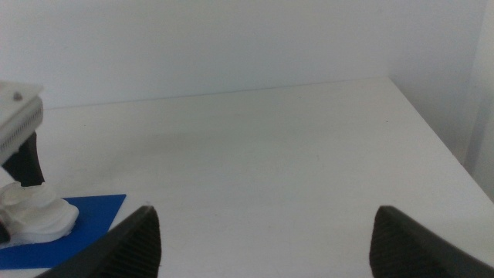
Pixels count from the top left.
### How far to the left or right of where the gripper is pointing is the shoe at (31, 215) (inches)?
Looks like 8.6 inches left.

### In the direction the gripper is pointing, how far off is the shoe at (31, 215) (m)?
Still 0.196 metres.

